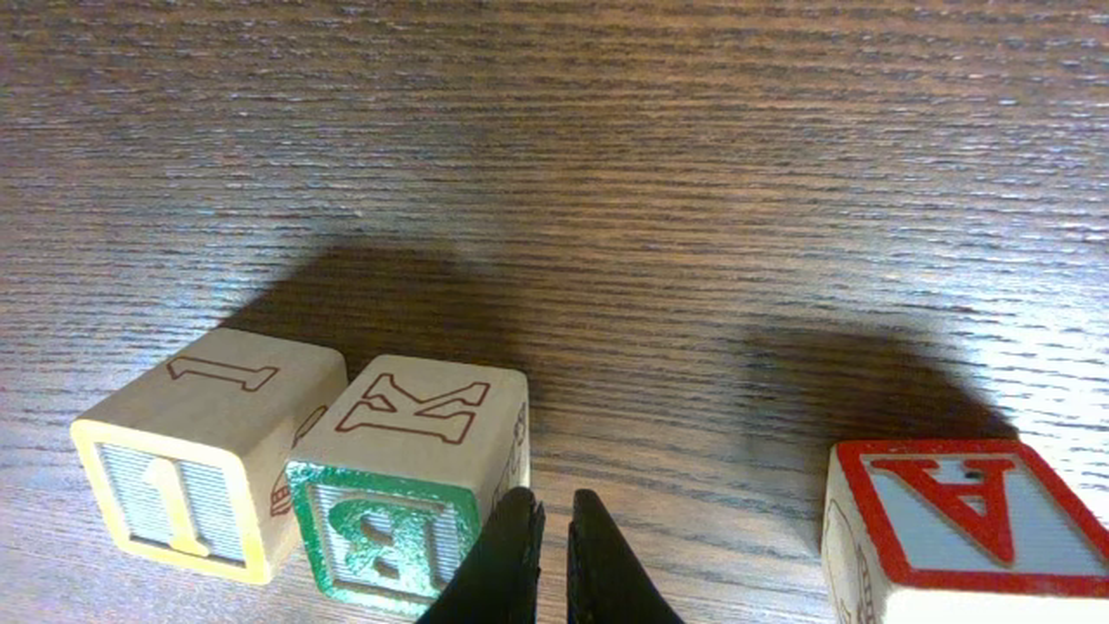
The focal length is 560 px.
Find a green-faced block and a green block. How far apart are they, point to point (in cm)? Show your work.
Green-faced block: pixel (406, 465), depth: about 7.8 cm
Green block: pixel (390, 527), depth: about 8.1 cm
Gap across the image: about 1.0 cm
Depth gap = 8.1 - 7.8 = 0.3 cm
Straight-line distance = sqrt(gap across the image^2 + depth gap^2) = sqrt(1.0^2 + 0.3^2) = 1.0 cm
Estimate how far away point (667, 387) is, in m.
0.10
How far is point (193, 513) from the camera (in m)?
0.09
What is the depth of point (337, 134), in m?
0.09
